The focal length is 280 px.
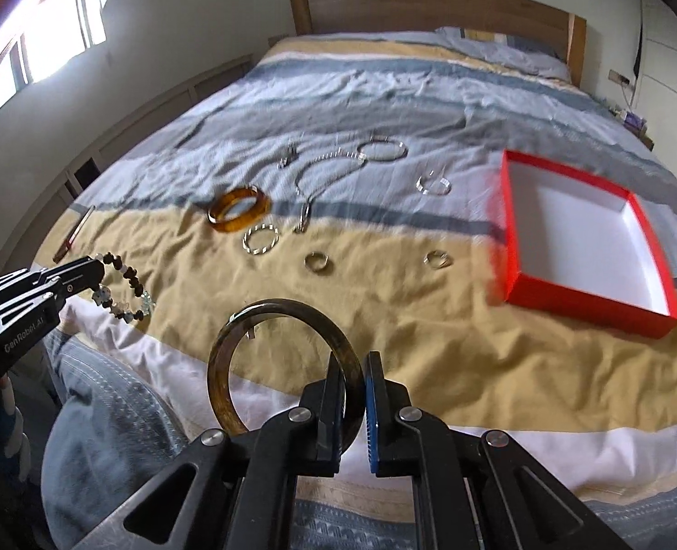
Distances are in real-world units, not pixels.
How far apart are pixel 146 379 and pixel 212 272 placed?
0.12 metres

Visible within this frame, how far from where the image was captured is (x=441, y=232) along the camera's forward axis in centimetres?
25.1

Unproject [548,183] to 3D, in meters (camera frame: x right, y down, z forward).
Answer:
(0.272, -0.125, 0.278)

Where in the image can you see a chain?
(323, 175)

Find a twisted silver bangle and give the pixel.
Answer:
(260, 239)

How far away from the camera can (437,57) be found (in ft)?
3.10

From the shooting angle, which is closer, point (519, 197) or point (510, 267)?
point (510, 267)

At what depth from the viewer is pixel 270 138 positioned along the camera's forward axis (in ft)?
1.47

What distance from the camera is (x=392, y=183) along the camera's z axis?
310 mm

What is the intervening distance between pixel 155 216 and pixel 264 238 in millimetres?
222

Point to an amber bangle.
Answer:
(240, 207)

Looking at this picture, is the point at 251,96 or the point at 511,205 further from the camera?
the point at 251,96

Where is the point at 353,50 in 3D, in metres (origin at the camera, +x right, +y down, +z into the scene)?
(0.053, -1.105, 1.057)

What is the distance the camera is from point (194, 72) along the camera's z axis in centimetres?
126.3

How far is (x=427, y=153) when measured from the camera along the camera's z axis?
0.35 m

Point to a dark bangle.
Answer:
(284,369)

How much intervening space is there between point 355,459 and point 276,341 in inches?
3.98

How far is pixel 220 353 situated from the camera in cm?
11.9

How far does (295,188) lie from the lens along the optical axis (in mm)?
327

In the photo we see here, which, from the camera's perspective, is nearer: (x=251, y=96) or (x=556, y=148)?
(x=556, y=148)

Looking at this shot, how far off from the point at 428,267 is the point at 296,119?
43.3 centimetres

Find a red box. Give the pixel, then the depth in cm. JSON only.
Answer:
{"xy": [512, 232], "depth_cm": 19.9}
